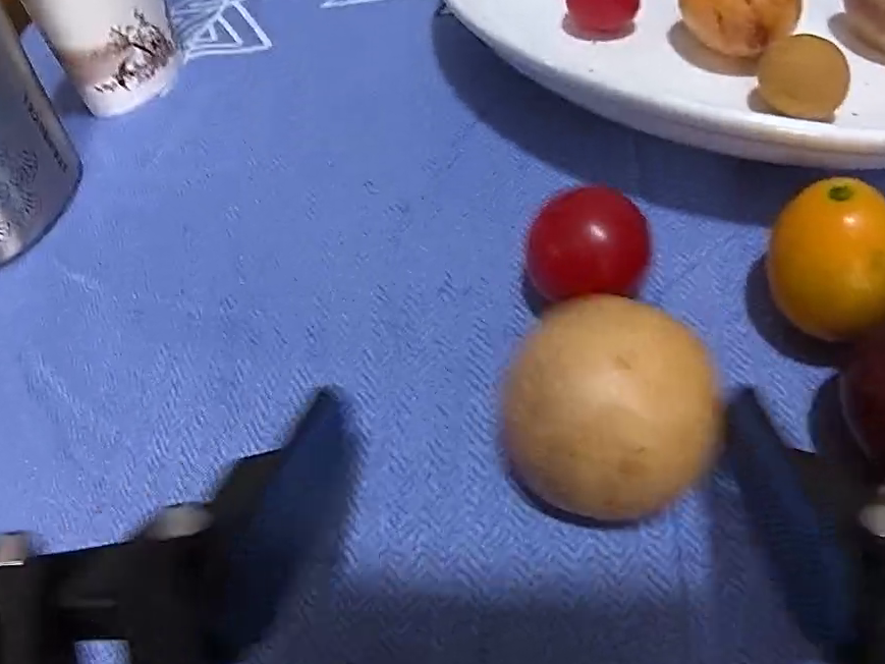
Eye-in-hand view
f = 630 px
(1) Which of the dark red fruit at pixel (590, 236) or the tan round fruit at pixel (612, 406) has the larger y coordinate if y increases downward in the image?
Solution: the tan round fruit
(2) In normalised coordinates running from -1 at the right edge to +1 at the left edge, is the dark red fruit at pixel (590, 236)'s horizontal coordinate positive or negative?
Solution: negative
